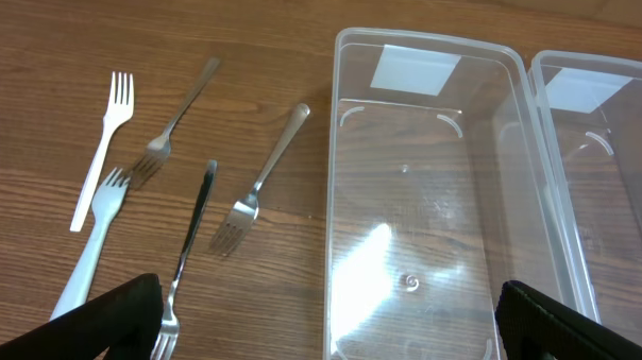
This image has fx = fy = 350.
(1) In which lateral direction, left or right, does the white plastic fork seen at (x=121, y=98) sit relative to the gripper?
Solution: left
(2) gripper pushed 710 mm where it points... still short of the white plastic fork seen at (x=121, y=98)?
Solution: No
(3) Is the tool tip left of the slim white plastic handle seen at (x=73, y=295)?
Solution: No
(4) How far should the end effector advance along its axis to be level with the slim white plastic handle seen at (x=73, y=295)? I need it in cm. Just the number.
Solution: 14.1
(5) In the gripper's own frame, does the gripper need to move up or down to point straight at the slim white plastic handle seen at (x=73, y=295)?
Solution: down
